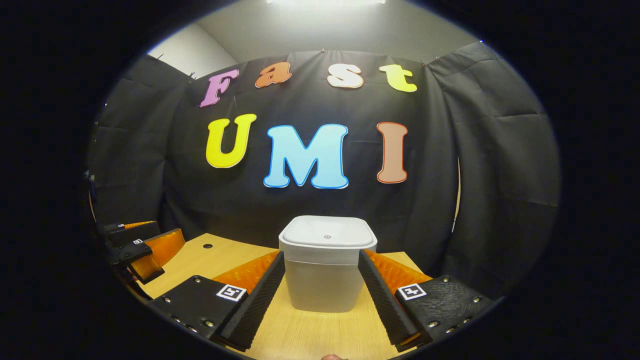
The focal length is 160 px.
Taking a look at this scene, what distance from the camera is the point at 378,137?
63.9 cm

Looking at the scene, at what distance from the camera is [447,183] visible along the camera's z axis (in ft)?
2.007

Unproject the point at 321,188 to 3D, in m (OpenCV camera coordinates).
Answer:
(-0.003, 0.020, 0.658)

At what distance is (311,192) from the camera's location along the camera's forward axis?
0.661 m

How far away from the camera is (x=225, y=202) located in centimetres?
69.1

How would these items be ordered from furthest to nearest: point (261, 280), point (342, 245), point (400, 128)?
point (400, 128) → point (342, 245) → point (261, 280)

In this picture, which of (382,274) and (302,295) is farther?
(302,295)

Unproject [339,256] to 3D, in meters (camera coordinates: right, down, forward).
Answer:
(0.033, 0.156, 0.275)

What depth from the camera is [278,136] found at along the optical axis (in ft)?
2.154

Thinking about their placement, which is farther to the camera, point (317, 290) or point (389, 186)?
point (389, 186)

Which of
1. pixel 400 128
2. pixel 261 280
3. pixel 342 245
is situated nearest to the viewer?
pixel 261 280

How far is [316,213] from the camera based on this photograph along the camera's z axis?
67.1 cm

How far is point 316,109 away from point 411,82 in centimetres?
60.2

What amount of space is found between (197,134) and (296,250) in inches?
35.33

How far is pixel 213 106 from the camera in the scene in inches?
26.10

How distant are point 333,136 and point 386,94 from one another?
39.3cm

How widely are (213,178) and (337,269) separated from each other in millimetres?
753

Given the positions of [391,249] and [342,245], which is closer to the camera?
[342,245]

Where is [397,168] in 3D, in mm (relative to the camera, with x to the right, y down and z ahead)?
(336, -80, 653)

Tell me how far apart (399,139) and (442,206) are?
0.438 metres

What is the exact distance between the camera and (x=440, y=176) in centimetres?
62.0

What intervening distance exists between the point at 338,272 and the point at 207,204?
78.1cm

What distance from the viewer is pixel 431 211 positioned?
639 mm
